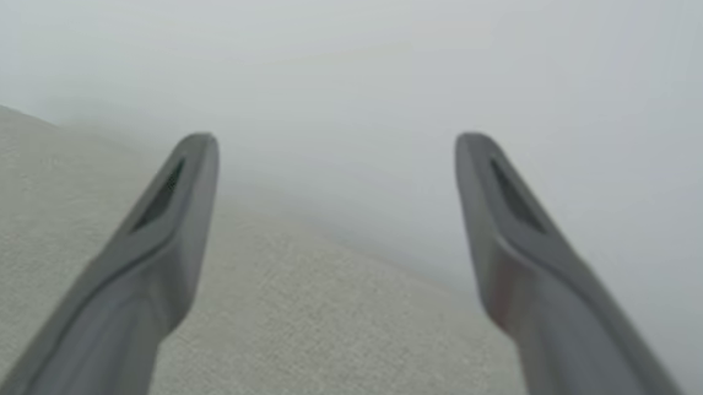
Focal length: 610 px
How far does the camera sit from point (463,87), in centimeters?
55.7 cm
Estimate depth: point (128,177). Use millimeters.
548 mm
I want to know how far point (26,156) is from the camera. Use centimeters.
55.8 cm
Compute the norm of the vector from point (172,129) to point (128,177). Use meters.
0.248 m
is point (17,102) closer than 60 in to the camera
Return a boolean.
True
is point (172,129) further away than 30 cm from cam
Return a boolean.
True
